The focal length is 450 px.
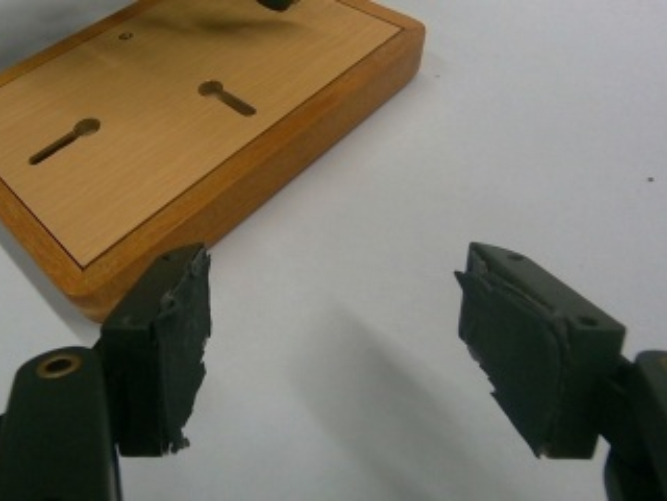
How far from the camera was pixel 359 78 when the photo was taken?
0.17 metres

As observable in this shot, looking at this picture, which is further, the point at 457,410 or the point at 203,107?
the point at 203,107

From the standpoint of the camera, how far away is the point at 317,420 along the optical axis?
126mm

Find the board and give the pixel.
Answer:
(159, 115)

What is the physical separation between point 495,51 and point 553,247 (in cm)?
11.1

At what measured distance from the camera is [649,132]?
0.19 meters

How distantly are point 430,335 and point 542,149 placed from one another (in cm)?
9.4

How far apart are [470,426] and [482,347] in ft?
0.15

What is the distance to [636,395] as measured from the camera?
6.5cm

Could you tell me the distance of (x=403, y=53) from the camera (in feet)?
0.61

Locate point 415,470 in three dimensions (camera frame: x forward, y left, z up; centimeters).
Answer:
(12.0, -2.1, -5.7)

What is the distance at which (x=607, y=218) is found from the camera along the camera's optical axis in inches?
6.50

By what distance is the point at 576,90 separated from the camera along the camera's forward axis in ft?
0.67

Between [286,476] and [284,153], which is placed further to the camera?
[284,153]

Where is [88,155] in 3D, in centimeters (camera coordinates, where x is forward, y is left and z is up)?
(15.1, 8.5, 3.3)

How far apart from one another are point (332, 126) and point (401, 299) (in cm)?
7.1

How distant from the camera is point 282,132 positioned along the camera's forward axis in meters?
0.16

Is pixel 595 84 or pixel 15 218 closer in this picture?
pixel 15 218
